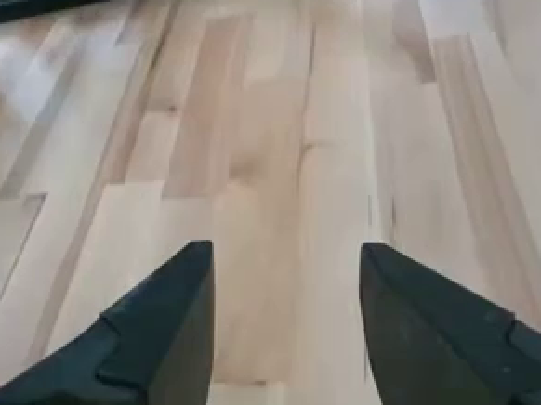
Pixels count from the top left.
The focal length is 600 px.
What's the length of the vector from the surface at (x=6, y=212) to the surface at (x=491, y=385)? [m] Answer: Around 0.39 meters, point to point.
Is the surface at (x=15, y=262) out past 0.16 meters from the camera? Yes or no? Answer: yes
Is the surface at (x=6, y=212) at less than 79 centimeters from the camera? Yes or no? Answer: yes
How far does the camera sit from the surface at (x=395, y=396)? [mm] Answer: The depth is 92 millimeters.
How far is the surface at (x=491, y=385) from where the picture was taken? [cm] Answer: Roughly 6 centimeters.
